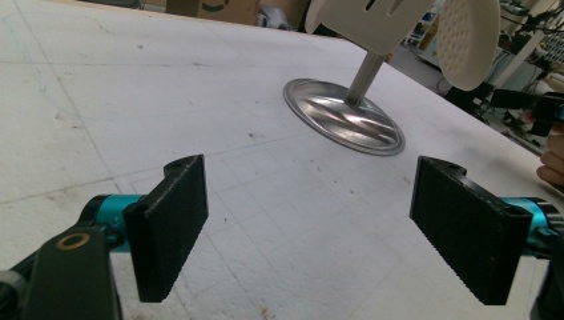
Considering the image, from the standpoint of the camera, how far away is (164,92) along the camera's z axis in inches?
9.14

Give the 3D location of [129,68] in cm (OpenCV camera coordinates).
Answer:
(-12.8, -7.6, 24.2)

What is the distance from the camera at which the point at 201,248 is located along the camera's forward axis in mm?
138

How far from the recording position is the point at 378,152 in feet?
0.921

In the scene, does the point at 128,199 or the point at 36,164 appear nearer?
the point at 128,199

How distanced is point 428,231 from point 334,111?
0.748 ft

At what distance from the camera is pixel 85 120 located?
0.177 meters

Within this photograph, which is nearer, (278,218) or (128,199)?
(128,199)

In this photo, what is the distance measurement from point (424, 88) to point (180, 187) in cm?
61.9

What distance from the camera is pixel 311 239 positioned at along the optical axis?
16.8cm

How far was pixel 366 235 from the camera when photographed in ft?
0.613

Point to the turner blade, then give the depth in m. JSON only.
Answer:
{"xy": [371, 20], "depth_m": 0.237}

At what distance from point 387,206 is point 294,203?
81mm

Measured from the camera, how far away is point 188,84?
0.840ft

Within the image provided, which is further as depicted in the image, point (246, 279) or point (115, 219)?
point (246, 279)

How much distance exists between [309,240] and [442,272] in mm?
94

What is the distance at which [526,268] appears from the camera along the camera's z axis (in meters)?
0.223

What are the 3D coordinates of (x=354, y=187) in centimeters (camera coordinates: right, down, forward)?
(5.7, 2.2, 22.4)
